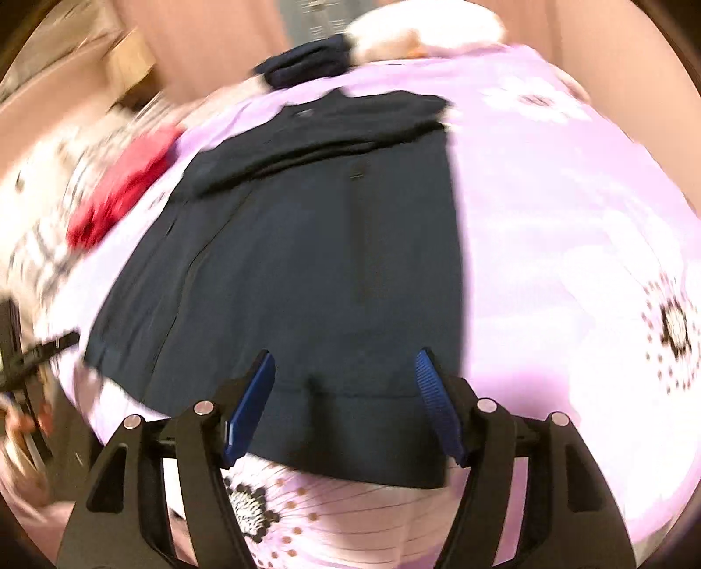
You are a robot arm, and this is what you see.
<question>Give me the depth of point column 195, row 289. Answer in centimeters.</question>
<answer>Maybe 24.5 cm.</answer>
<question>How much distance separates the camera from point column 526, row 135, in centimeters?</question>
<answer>Close to 28.4 cm.</answer>
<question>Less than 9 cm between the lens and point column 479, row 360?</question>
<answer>no</answer>
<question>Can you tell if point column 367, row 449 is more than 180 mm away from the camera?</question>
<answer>no</answer>
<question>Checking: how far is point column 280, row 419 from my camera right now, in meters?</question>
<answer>Looks like 0.147 m.</answer>
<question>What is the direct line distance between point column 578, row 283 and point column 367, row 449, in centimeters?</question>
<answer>They're about 18.7 cm apart.</answer>
